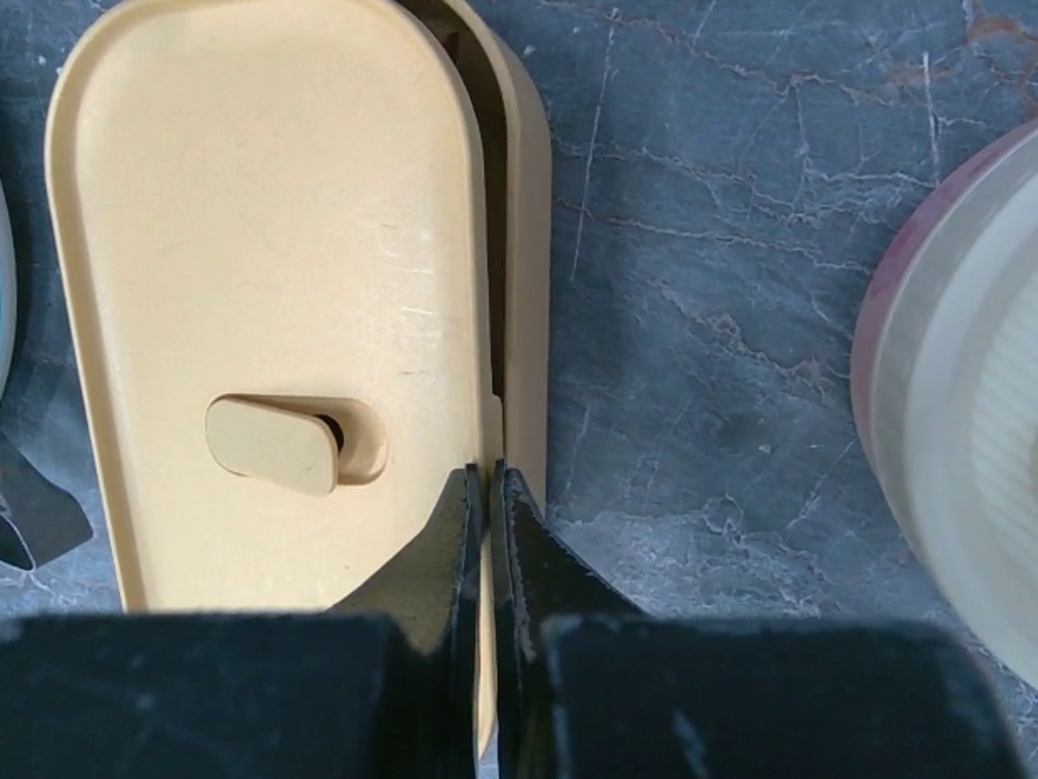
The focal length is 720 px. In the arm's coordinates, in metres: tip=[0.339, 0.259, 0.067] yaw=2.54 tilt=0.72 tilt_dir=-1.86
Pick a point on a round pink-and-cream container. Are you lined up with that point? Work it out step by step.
Round pink-and-cream container: at (1028, 374)
Where the gripper would land if lowered straight down: (531, 436)
Error right in the picture ≈ 0.093 m
Error up in the picture ≈ 0.027 m
Picture right, in the arm's axes = (cos(yaw), sin(yaw)) = (cos(2.54), sin(2.54)) = (-0.824, 0.566)
Picture up, in the arm's axes = (-sin(yaw), cos(yaw)) = (-0.566, -0.824)
Move = error right × picture right + error up × picture up = 0.093 × (-0.824, 0.566) + 0.027 × (-0.566, -0.824) = (-0.092, 0.030) m
Target = tip + move = (0.339, 0.259) + (-0.092, 0.030) = (0.247, 0.289) m
Distance to move = √((-0.092)² + 0.030²) = 0.097 m
Lined up (within 0.02 m)? 0.097 ≥ 0.02, so no
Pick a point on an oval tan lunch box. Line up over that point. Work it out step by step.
Oval tan lunch box: at (296, 159)
Where the gripper would land if lowered straight down: (531, 436)
Error right in the picture ≈ -0.040 m
Error up in the picture ≈ 0.066 m
Picture right, in the arm's axes = (cos(yaw), sin(yaw)) = (cos(2.54), sin(2.54)) = (-0.824, 0.566)
Picture up, in the arm's axes = (-sin(yaw), cos(yaw)) = (-0.566, -0.824)
Move = error right × picture right + error up × picture up = -0.040 × (-0.824, 0.566) + 0.066 × (-0.566, -0.824) = (-0.004, -0.077) m
Target = tip + move = (0.339, 0.259) + (-0.004, -0.077) = (0.335, 0.182) m
Distance to move = √((-0.004)² + (-0.077)²) = 0.077 m
Lined up before the move (within 0.02 m)? 0.077 ≥ 0.02, so no
